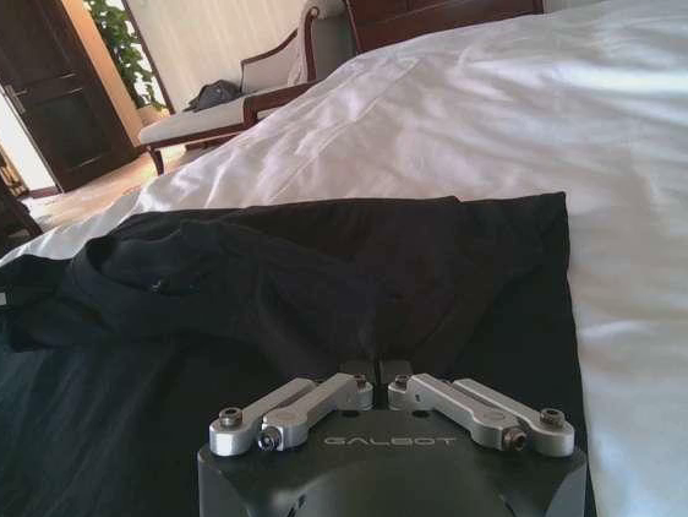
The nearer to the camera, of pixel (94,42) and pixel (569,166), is pixel (569,166).
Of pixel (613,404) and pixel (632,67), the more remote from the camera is pixel (632,67).
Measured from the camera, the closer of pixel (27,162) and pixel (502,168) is pixel (502,168).
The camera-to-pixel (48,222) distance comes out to 367.4 cm.
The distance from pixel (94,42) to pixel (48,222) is 218.9 cm.
